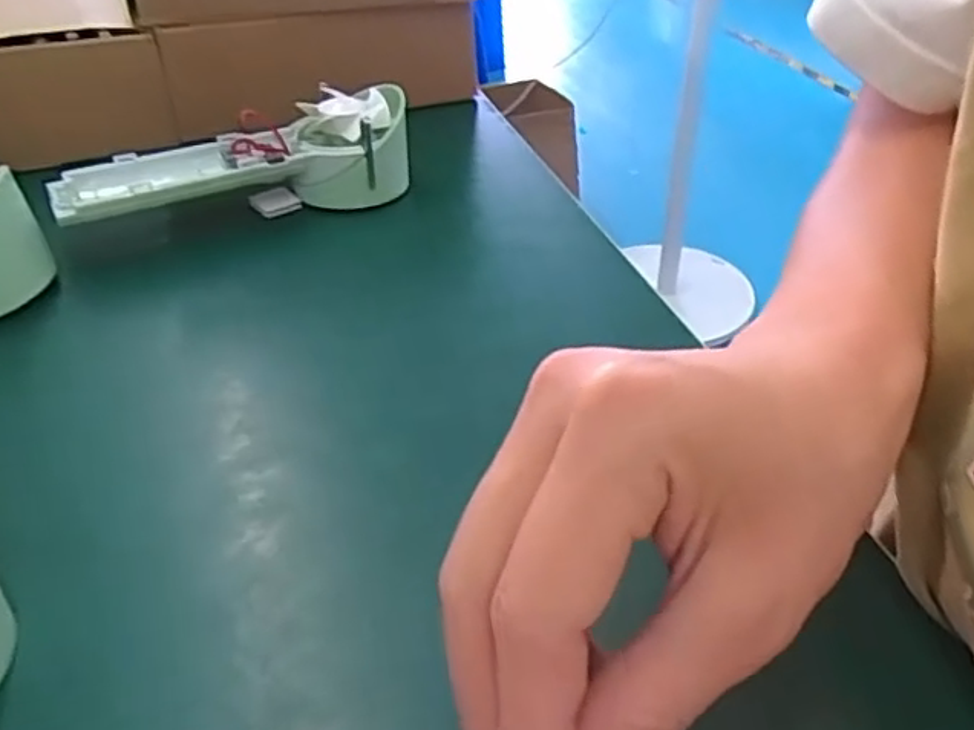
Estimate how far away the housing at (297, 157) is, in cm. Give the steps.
Edges: (45, 187), (409, 157)
Physical size ~ 19.0 cm
Apparent size = sqrt((409 - 45)**2 + (187 - 157)**2) = 365 px
Focal length ~ 870 px
Depth = focal length * physical size / apparent size = 870 * 19.0 / 365 = 45.3 cm
